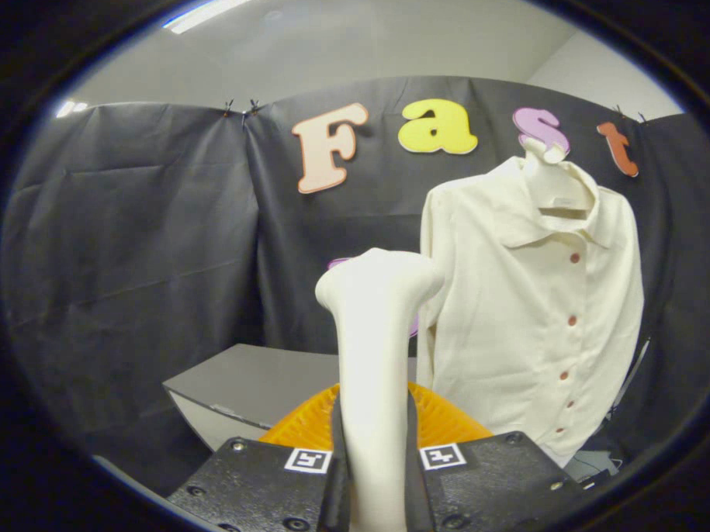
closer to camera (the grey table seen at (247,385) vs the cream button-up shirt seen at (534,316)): The cream button-up shirt
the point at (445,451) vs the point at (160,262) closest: The point at (445,451)
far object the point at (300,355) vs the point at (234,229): The point at (234,229)
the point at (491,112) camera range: 56.9cm
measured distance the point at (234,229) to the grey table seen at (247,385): 52.3cm
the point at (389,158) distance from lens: 68.0cm
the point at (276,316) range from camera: 78.0cm
